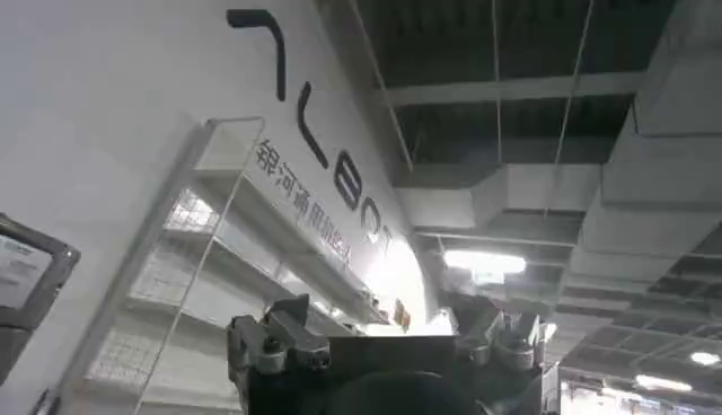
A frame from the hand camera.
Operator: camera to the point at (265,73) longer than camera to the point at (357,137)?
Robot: No
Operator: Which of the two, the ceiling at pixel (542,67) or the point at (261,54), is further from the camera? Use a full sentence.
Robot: Between the point at (261,54) and the ceiling at pixel (542,67), the one that lies farther from the camera is the ceiling at pixel (542,67).
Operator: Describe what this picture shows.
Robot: A tilted, upward-looking indoor view shows a white wall with large dark lettering and Chinese characters, white shelving, a ceiling with ducts and bright lights, and a dark gripper at the bottom.
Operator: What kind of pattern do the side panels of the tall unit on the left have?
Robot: They have a wire grid pattern.
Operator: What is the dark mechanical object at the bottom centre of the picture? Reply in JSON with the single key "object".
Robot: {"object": "gripper"}
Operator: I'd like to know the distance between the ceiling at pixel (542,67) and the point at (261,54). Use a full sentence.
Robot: The Euclidean distance from the ceiling at pixel (542,67) to the point at (261,54) measures 249 centimetres.
